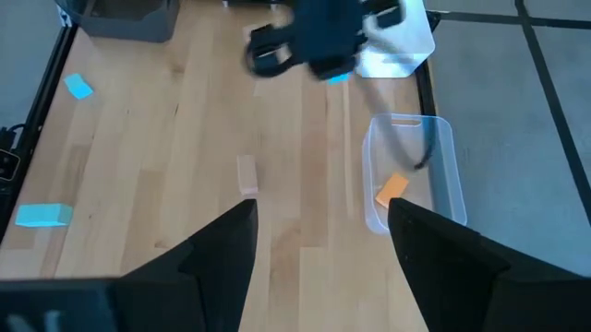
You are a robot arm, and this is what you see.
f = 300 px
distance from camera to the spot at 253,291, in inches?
Estimated at 18.5 in.

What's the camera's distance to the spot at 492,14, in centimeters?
It's roughly 185.5 cm from the lens.

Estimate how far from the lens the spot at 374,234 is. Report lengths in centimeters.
The depth is 51.4 cm.

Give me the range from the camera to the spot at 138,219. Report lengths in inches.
19.5 in from the camera.

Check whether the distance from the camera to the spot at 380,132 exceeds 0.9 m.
No

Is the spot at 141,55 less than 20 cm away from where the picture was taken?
No

